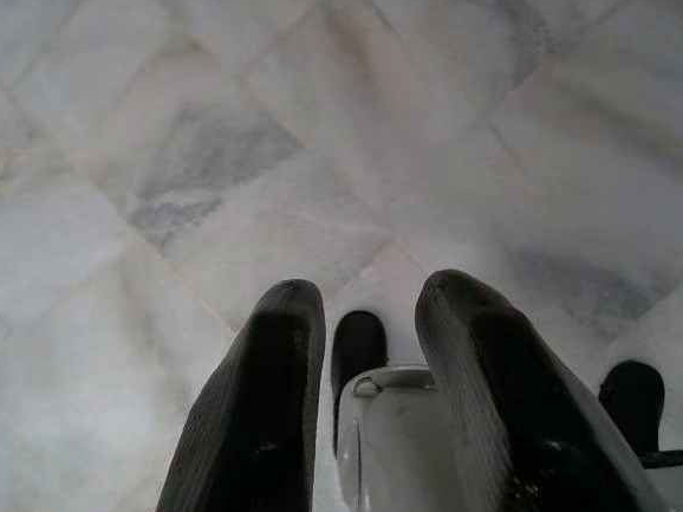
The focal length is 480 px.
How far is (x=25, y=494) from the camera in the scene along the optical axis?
0.672 meters

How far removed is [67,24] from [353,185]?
0.511 m

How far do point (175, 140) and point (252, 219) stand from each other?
165 millimetres

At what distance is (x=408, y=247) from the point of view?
2.160ft

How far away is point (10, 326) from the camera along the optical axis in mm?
696

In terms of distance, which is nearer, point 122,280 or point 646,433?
point 646,433

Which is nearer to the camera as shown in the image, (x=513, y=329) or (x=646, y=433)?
(x=513, y=329)

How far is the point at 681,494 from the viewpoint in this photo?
394 millimetres

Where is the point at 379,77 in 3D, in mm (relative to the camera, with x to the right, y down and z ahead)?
(54, -251, 683)

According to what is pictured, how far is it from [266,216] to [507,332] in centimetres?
62.3

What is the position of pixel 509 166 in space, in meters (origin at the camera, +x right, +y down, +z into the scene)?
(0.229, -0.122, 0.658)

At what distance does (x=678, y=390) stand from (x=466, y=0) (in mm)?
597

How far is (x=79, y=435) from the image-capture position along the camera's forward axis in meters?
0.673

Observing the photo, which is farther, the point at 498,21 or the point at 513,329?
the point at 498,21

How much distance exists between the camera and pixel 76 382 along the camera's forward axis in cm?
68.0

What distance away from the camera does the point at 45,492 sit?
2.197 feet

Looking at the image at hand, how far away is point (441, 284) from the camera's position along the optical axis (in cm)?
9.5

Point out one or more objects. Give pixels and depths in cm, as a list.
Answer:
- pale tiled floor (193, 155): 69.3 cm
